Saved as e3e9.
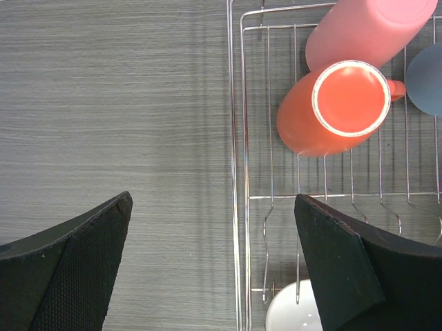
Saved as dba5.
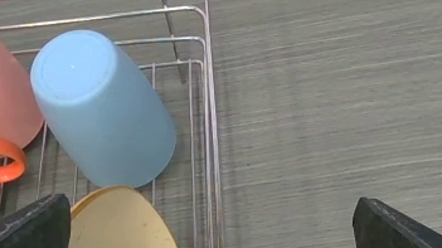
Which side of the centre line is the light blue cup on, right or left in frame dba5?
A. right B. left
B
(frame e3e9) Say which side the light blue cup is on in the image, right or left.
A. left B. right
B
